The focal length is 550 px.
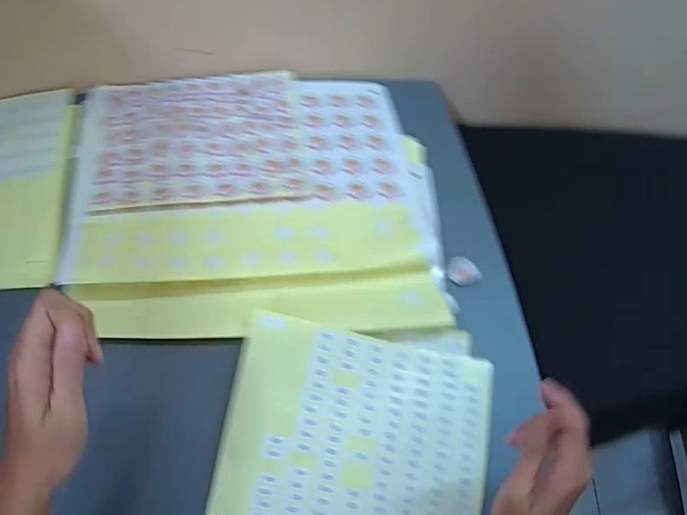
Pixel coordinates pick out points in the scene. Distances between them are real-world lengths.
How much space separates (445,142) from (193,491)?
432 millimetres

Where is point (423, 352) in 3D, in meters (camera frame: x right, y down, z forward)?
(0.068, 0.080, 0.453)

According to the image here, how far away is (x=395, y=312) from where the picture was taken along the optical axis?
45.7 cm

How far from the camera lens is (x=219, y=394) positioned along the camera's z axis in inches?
15.67

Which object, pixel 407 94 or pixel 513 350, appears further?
pixel 407 94

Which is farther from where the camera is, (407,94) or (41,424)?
(407,94)

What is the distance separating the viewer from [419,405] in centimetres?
43.4

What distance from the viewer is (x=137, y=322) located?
405 millimetres

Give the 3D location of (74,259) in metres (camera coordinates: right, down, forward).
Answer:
(-0.227, 0.002, 0.425)

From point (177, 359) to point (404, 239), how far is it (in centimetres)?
22.5

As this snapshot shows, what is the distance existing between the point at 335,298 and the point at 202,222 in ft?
0.438

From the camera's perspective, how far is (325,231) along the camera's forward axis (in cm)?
48.1

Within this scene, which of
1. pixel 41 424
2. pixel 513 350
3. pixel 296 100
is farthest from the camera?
pixel 296 100

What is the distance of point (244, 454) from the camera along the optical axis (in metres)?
0.384

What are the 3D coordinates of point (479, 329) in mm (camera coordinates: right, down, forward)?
(123, 65, 478)

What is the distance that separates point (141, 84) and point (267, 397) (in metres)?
0.364

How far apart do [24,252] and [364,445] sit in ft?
1.099

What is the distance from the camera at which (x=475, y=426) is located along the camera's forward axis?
1.417ft

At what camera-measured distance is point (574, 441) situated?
1.007ft

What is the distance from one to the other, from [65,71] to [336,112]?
0.981ft

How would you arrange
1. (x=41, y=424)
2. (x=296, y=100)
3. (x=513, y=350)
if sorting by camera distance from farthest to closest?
(x=296, y=100) > (x=513, y=350) > (x=41, y=424)

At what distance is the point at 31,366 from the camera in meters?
0.249

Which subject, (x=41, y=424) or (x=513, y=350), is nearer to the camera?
(x=41, y=424)
